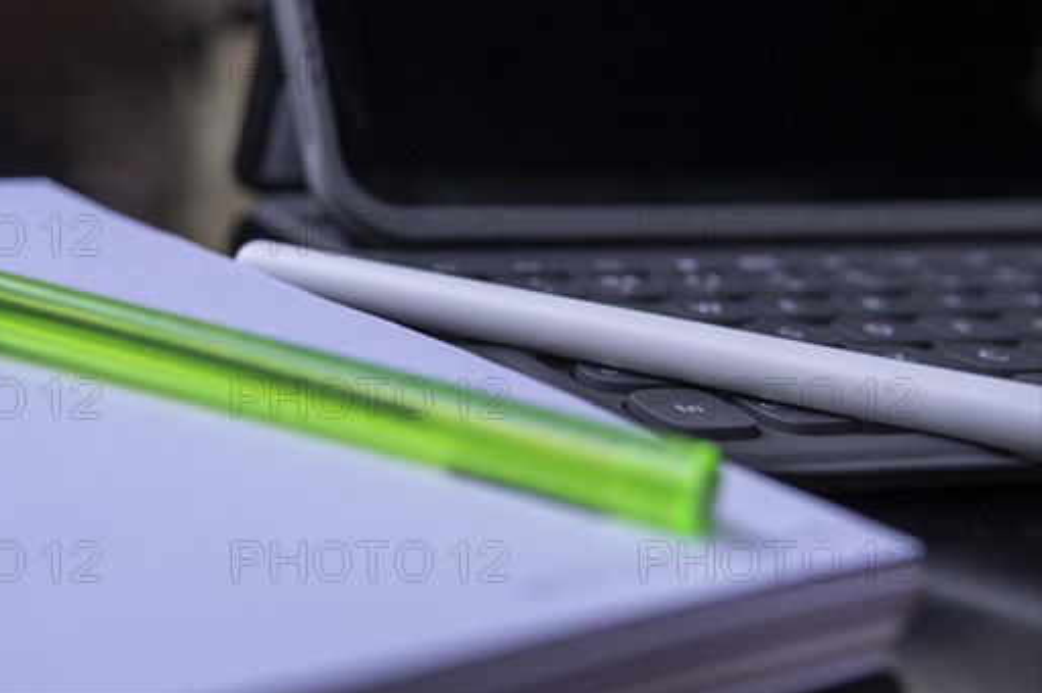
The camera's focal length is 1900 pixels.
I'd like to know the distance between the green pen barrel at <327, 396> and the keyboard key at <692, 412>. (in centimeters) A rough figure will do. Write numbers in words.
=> Five centimetres.
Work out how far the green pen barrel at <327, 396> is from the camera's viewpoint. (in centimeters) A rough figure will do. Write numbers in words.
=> Twenty centimetres.
